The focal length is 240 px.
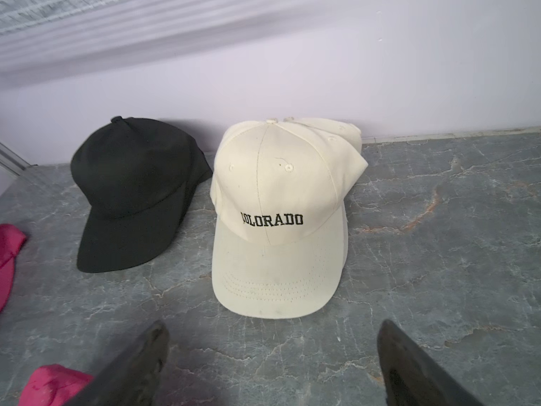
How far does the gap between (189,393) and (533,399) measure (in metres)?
0.31

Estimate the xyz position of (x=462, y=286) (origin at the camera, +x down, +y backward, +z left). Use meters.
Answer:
(0.083, -0.254, -0.204)

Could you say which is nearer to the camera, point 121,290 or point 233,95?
point 121,290

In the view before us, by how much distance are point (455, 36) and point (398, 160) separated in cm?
15.0

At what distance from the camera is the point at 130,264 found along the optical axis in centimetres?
32.6

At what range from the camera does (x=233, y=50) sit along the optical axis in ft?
1.13

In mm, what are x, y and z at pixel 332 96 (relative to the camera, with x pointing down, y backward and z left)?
(-151, -361, -94)

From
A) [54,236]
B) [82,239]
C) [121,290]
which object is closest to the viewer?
[121,290]

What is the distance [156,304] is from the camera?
1.046ft

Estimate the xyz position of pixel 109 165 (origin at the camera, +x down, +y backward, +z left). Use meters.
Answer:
(-0.048, -0.324, 0.219)

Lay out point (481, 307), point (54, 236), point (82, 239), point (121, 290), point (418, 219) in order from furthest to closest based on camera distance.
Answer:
1. point (54, 236)
2. point (82, 239)
3. point (121, 290)
4. point (418, 219)
5. point (481, 307)

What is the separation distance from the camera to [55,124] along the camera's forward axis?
1.638 feet

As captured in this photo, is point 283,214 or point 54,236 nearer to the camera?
point 283,214

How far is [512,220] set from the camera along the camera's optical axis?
0.28 m

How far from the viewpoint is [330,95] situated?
0.36 m

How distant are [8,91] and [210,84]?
415mm

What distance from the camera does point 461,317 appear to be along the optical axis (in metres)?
0.24

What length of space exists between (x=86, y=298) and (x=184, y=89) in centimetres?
33.5

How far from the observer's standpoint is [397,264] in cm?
28.1

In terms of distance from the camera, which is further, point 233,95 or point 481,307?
point 233,95

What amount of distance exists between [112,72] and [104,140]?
13.6 centimetres

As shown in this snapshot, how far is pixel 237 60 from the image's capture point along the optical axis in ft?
1.16

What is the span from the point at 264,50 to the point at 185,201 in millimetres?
241
